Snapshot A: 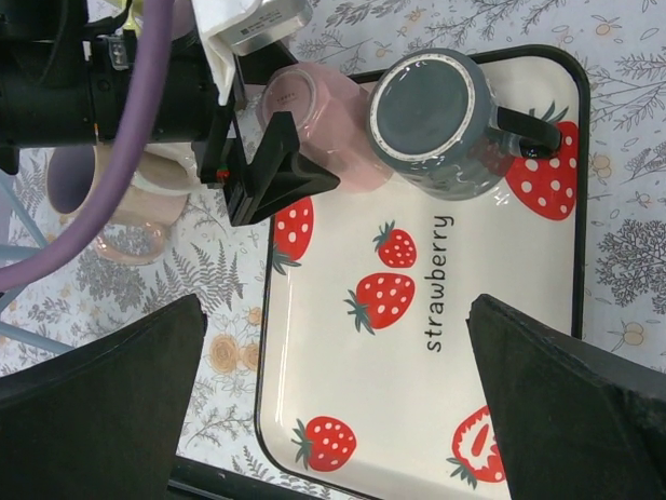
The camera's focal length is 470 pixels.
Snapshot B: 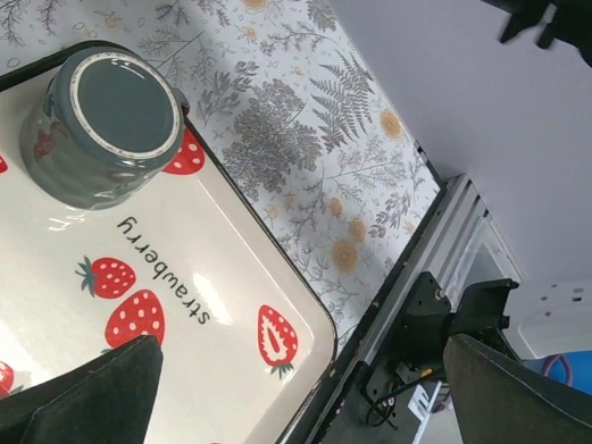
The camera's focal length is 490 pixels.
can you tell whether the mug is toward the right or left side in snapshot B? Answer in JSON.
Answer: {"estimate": "left"}
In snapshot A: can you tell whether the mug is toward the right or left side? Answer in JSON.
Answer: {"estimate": "right"}
